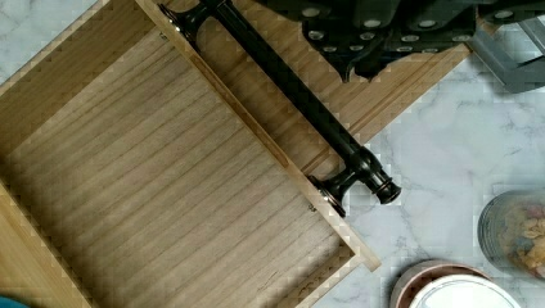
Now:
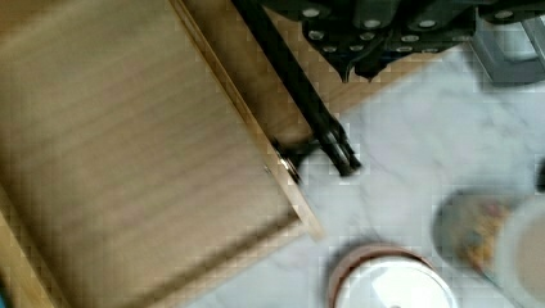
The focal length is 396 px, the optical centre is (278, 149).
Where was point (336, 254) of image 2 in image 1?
[389, 278]
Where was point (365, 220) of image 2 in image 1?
[412, 240]
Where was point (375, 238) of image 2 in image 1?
[425, 256]
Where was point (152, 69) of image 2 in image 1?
[188, 132]
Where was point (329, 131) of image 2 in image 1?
[363, 162]
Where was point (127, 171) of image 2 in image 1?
[179, 229]
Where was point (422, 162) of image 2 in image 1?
[455, 175]
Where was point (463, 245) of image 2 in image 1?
[514, 252]
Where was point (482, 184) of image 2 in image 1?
[519, 186]
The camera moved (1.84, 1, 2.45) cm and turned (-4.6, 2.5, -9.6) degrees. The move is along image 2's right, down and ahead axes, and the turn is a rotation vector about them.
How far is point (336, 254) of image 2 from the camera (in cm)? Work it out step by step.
Match in image 1: (389, 278)
Lens distortion: small
Corrected for the turn = (389, 278) rotated by (4.6, -2.5, 9.6) degrees = (349, 257)
Disparity in x = 349 - 336 = 13 px
Pixels from centre = 349 - 278 = 71 px
Depth = (focal length * move right - pixels from centre * move ahead) / disparity = (396 * 1.84 - 71 * 2.45) / 13 = (728.64 - 173.95) / 13 = 554.69 / 13 = 42.7 cm
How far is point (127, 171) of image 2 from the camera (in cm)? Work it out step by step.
Match in image 1: (179, 229)
Lens distortion: small
Corrected for the turn = (179, 229) rotated by (4.6, -2.5, 9.6) degrees = (152, 178)
Disparity in x = 152 - 127 = 25 px
Pixels from centre = 152 - 278 = -126 px
Depth = (focal length * move right - pixels from centre * move ahead) / disparity = (396 * 1.84 - (-126) * 2.45) / 25 = (728.64 - (-308.7)) / 25 = 1037.34 / 25 = 41.5 cm
